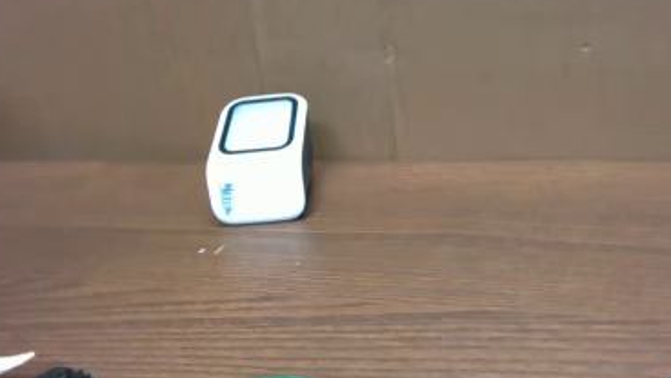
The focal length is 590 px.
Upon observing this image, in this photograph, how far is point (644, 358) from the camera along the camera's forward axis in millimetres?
335

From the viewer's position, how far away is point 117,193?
681mm

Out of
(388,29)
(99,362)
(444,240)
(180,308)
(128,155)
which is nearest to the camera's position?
(99,362)

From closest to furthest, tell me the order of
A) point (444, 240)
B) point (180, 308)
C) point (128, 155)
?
point (180, 308) < point (444, 240) < point (128, 155)

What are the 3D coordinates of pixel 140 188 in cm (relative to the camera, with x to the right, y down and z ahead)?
(-21.8, -0.1, 68.2)

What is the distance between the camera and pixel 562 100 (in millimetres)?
568

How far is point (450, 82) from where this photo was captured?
23.59 inches

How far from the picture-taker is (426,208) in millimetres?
544

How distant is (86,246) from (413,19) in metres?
0.383

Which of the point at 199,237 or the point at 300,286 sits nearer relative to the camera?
the point at 300,286

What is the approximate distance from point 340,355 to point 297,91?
1.174ft

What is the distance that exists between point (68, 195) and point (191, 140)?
15.2 cm

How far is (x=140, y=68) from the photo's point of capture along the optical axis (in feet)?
2.362

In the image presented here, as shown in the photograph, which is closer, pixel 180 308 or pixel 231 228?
pixel 180 308

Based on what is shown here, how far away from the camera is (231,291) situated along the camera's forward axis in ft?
1.526

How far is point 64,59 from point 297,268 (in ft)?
1.529

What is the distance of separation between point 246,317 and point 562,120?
0.364 metres

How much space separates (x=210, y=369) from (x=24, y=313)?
18.8 centimetres

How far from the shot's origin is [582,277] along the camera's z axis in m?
0.414

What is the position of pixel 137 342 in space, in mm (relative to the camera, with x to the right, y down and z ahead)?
(-138, 108, 426)

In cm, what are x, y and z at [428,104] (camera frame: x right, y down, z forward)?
(9.9, -8.9, 61.7)

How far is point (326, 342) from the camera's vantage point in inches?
15.49

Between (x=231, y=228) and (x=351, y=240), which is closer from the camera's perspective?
(x=351, y=240)
